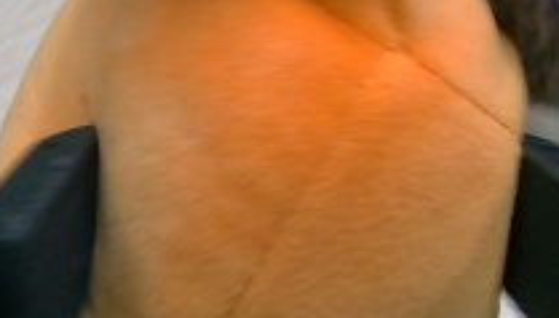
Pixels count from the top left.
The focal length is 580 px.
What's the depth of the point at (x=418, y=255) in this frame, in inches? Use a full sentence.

The point at (x=418, y=255) lies at roughly 3.0 inches from the camera.

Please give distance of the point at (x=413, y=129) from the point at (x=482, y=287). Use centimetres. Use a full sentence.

Going straight from the point at (x=413, y=129) to the point at (x=482, y=287) covers 2.6 centimetres.

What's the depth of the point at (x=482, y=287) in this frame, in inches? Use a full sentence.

The point at (x=482, y=287) sits 3.3 inches from the camera.

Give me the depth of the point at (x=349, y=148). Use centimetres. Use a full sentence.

The point at (x=349, y=148) appears at a camera distance of 7.3 centimetres.

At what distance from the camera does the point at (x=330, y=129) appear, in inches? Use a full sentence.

From the lens, the point at (x=330, y=129) is about 2.9 inches away.

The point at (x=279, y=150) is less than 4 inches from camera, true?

yes

